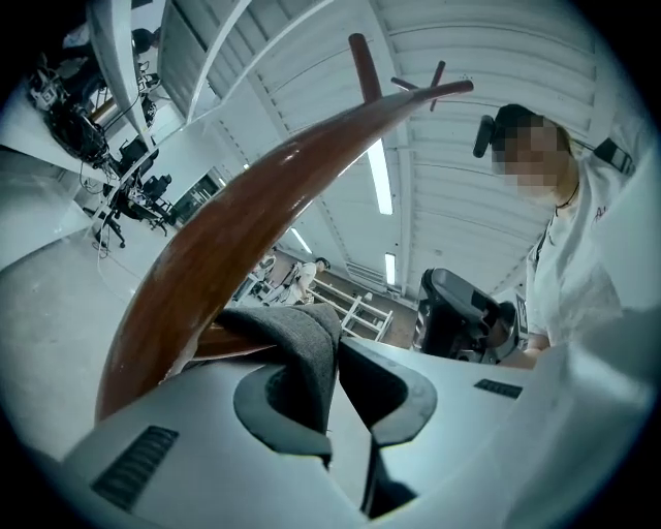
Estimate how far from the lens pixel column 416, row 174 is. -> Pixel column 416, row 174 sits about 1.71 metres away.
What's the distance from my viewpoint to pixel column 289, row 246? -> It's roughly 5.35 metres from the lens.
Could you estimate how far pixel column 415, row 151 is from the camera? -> 1.48 metres, roughly.
